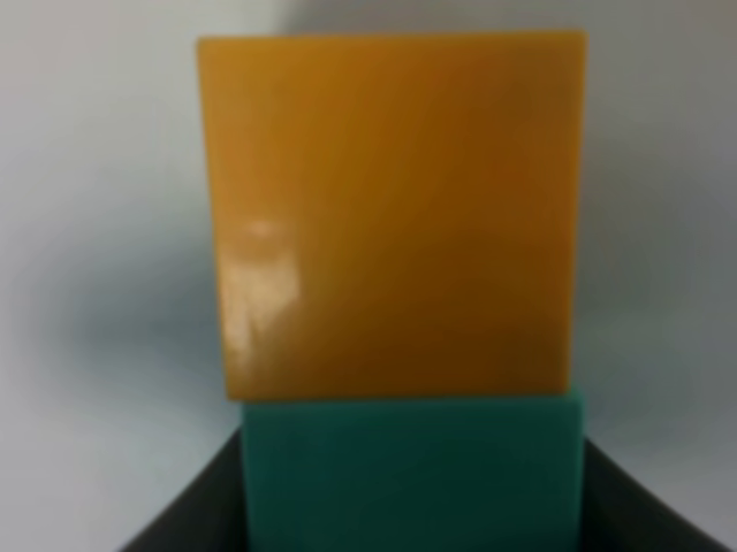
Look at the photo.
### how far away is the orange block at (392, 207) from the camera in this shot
8.7 centimetres

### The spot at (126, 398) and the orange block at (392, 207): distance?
7.8 centimetres

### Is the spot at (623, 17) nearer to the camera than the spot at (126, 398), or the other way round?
the spot at (623, 17)

